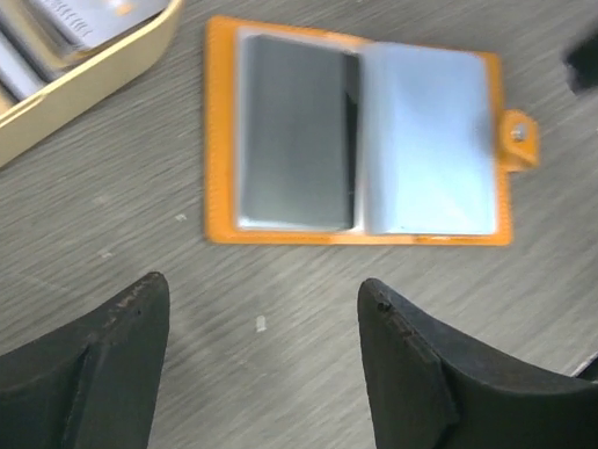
For my lab report, what is the width of the card holder at (366, 143)?
Answer:
0.099 metres
the depth at the card holder at (366, 143)?
Answer:
0.238 metres
how far between the oval tan tray at (39, 115) and the card holder at (366, 143)
Answer:
0.141 metres
